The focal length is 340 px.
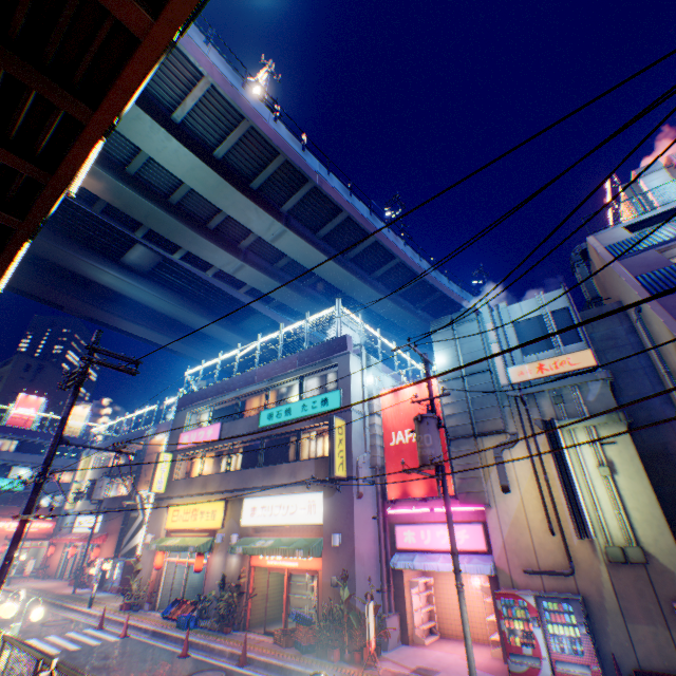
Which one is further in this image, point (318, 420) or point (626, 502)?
point (318, 420)

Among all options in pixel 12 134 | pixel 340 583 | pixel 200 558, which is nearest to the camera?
pixel 12 134

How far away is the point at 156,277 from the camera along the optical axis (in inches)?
1330

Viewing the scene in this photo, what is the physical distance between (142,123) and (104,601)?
28713 mm

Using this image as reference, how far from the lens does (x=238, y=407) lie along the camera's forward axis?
22.2m

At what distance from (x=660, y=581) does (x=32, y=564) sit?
45803 mm

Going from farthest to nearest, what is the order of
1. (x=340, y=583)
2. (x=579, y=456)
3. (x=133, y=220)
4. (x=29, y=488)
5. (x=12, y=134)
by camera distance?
(x=29, y=488) > (x=133, y=220) > (x=340, y=583) > (x=579, y=456) > (x=12, y=134)

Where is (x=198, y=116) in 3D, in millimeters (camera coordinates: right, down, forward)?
(-8100, -12807, 19562)

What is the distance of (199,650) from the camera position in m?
13.0

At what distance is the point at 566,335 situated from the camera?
13.2 meters

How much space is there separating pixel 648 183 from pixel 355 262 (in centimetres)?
1938

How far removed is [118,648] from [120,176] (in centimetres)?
2468

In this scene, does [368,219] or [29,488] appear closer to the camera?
[368,219]

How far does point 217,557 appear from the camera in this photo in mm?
17609

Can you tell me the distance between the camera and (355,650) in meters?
11.3

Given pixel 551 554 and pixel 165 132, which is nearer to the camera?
pixel 551 554

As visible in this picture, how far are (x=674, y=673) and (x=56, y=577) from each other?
45407 mm

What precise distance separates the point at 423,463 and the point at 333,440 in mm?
4913

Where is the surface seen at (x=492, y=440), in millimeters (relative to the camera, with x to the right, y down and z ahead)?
(6080, 4047, 13281)

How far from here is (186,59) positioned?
17.4 metres

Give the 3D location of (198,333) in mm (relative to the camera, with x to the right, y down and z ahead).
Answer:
(-17831, -606, 43062)

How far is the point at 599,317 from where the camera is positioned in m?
3.02

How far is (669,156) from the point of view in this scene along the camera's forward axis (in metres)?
17.0
